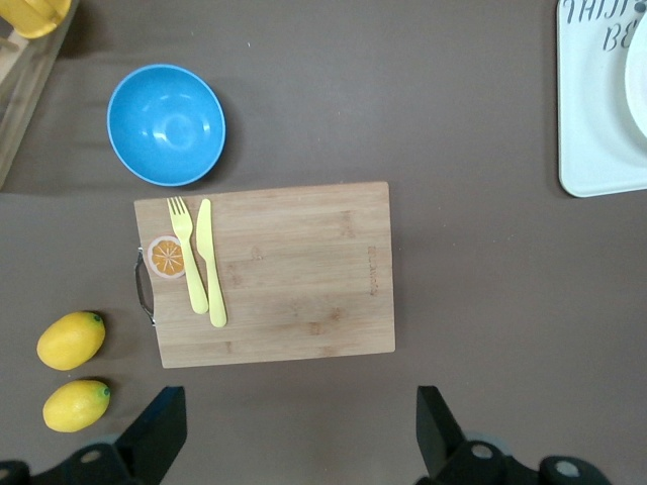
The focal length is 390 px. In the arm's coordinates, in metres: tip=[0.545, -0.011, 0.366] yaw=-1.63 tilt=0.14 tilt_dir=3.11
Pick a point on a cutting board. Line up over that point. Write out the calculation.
Cutting board: at (293, 273)
Going straight down, the gripper lands at: (317, 231)
Gap right in the image ≈ -0.034 m
Gap up in the image ≈ -0.056 m
Image right, in the arm's axes = (cos(yaw), sin(yaw)) = (cos(-1.63), sin(-1.63)) = (-0.059, -0.998)
Image up, in the arm's axes = (-sin(yaw), cos(yaw)) = (0.998, -0.059)
Move = gap right × image right + gap up × image up = -0.034 × (-0.059, -0.998) + (-0.056) × (0.998, -0.059) = (-0.054, 0.037) m
Target = tip + move = (0.545, -0.011) + (-0.054, 0.037) = (0.491, 0.026) m
Length of the move = √((-0.054)² + 0.037²) = 0.065 m
Already lined up (within 0.02 m)? 0.065 ≥ 0.02, so no
